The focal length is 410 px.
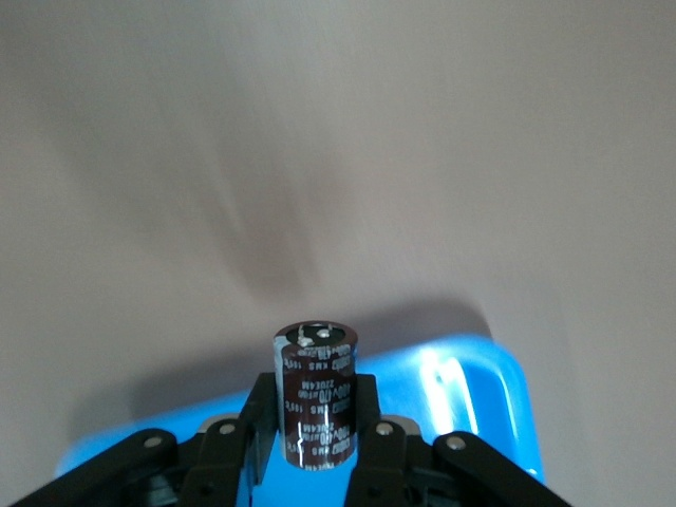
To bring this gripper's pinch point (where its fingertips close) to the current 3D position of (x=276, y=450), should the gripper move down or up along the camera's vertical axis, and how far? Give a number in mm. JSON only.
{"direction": "down", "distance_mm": 56}

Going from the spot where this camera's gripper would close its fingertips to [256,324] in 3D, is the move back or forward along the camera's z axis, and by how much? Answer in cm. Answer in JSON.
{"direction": "forward", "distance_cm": 7.0}

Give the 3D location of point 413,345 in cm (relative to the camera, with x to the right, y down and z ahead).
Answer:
(4.2, 5.2, 24.1)

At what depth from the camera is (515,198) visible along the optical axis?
22.5 centimetres

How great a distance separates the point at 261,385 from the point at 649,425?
26.0cm

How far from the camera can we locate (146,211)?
0.218 m

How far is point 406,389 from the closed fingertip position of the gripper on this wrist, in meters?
0.095

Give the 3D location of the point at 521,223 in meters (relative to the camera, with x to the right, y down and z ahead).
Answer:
(0.101, -0.019, 0.228)

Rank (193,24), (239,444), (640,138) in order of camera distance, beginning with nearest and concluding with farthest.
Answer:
(239,444) → (193,24) → (640,138)

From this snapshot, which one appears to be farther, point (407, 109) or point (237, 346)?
point (237, 346)

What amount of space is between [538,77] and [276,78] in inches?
5.33

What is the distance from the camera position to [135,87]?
20.4cm

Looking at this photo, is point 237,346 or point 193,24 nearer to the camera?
point 193,24

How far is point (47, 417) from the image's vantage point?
242 mm

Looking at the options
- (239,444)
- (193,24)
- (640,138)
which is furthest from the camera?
(640,138)

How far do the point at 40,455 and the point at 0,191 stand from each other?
0.159m

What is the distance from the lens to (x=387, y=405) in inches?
9.66

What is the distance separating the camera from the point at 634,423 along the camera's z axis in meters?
0.261

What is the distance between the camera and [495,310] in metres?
0.239

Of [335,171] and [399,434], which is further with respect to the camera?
[335,171]

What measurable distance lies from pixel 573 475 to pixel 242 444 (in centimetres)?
25.6

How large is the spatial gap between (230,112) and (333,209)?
72mm

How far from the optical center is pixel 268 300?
23.1 centimetres

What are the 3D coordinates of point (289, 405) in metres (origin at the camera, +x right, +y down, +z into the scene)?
(-0.018, 0.050, 0.140)

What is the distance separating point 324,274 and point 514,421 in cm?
13.2

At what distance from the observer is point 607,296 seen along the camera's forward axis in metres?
0.240

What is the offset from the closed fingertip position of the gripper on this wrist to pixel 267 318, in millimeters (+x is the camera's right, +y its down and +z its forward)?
(-32, -28, 70)
